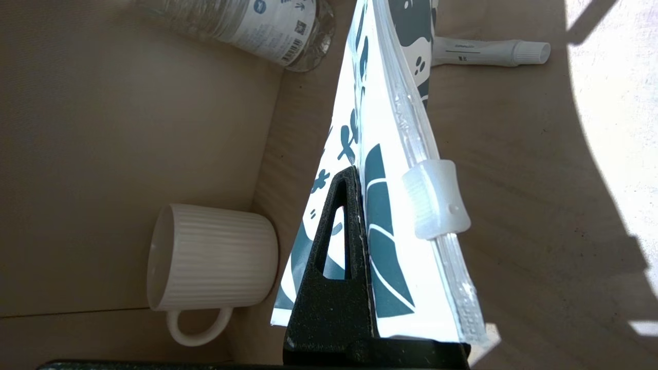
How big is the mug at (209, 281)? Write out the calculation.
Real size ≈ 12.5 cm
Edge pixels: (202, 344), (219, 209)
Size in the image = √((219 − 202)² + (344 − 209)²) = 136 px
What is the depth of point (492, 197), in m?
0.163
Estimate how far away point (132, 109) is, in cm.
29.9
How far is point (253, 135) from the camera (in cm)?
36.3
